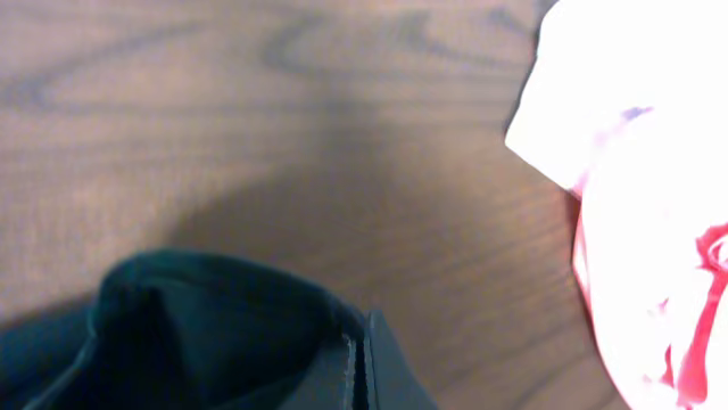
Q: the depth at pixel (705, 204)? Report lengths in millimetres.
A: approx. 207 millimetres
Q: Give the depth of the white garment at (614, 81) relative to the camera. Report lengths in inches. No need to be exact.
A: approx. 10 inches
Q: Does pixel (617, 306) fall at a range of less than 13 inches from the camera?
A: yes
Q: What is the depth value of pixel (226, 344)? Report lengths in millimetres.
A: approx. 174 millimetres
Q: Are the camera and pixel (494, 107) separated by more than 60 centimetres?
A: no
